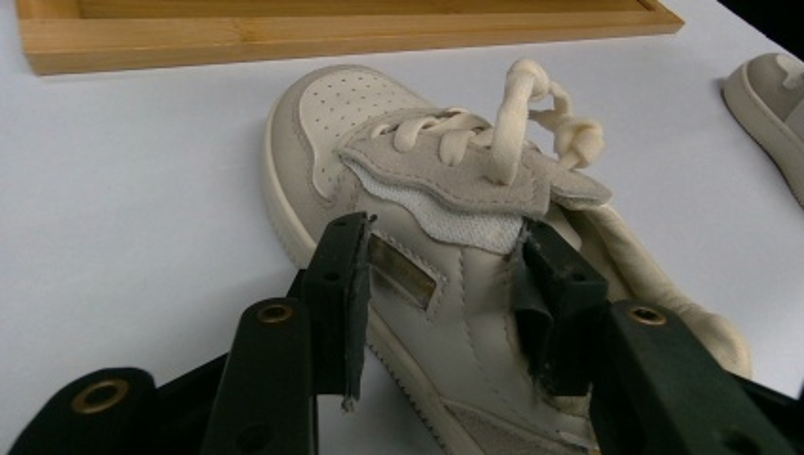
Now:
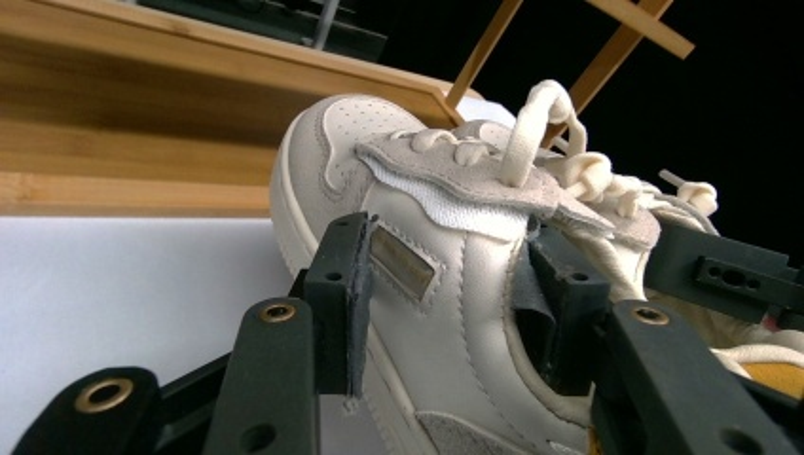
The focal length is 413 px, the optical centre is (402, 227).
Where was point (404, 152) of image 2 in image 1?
moved
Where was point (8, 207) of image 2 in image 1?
[249, 51]
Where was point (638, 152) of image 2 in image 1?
out of view
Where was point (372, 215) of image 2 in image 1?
moved
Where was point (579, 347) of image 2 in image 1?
on the gripper
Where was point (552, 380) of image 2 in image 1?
on the gripper
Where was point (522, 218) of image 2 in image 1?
moved
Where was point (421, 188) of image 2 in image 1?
moved
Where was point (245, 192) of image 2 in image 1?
[427, 22]
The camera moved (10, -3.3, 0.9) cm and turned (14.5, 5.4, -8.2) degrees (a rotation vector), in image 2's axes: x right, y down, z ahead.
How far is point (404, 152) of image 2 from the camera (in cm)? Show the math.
In image 1: it moved, so can't triangulate
Depth by eye ≈ 11.4 cm
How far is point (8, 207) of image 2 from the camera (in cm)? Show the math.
In image 1: (249, 51)
Lens distortion: small
Without the rotation = (249, 51) rotated by (-14.5, -5.4, 8.2) degrees = (236, 139)
Parallax in x = 236 - 8 = 228 px
Pixels from centre = 236 - 402 = -166 px
Depth = (focal length · move right - pixels from centre · move ahead) / parallax = (413 · 10 - (-166) · 0.9) / 228 = (4130 - (-149.4)) / 228 = 4279.4 / 228 = 18.8 cm
